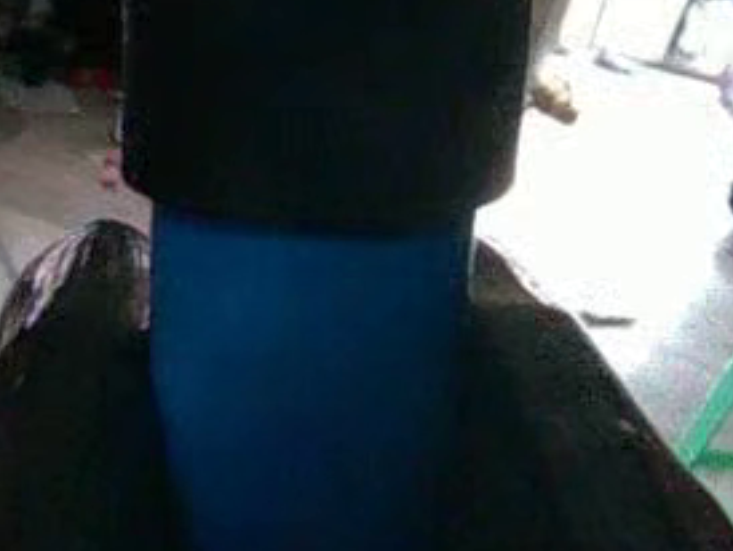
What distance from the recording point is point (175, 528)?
0.067 m

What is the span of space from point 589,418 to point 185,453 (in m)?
0.025

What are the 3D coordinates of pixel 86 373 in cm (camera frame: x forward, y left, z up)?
(6.6, 1.7, -0.6)

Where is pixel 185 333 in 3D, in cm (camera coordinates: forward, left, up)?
(6.6, 1.1, -0.4)

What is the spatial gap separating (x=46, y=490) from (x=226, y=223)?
1.8 cm

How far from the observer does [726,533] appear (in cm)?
6.6

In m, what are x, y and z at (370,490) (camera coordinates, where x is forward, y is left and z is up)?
(0.068, 0.000, -0.013)

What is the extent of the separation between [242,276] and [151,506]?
15 millimetres

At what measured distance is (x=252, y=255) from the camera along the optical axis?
0.203 feet

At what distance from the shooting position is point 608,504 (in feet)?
0.213

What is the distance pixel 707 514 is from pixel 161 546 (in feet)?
0.103

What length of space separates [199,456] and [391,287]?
16 mm

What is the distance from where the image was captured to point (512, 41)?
6.5 centimetres

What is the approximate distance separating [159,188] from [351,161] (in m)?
0.012

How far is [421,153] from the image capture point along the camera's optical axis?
6.2 cm

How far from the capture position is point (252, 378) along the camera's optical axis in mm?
65

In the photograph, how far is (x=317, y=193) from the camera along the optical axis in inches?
2.39

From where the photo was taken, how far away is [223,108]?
0.060 m
